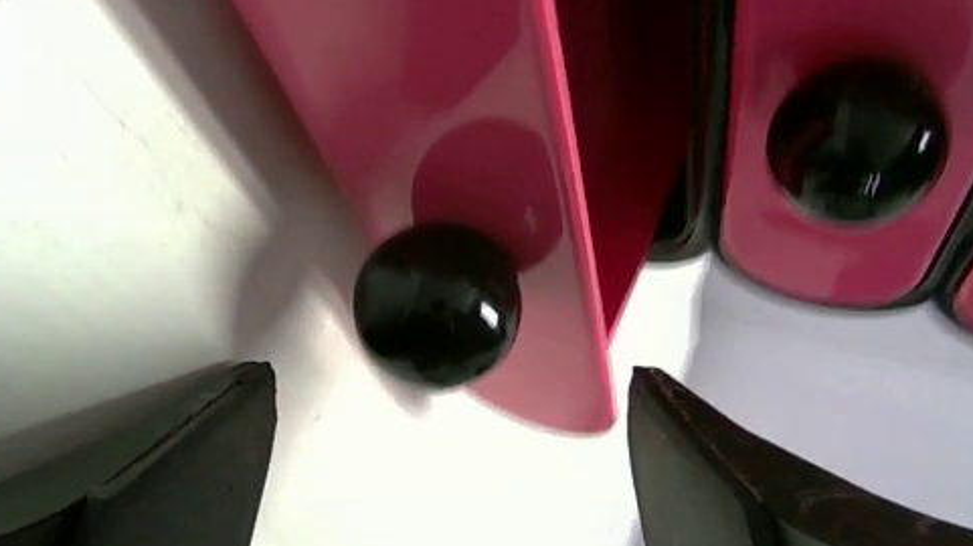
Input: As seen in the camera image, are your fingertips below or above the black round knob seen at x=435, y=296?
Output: Below
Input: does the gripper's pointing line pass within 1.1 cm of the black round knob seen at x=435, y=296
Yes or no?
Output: No
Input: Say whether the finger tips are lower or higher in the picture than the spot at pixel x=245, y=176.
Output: Lower
